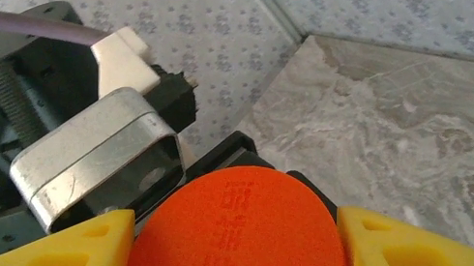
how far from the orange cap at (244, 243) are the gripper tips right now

Approx. 11 mm

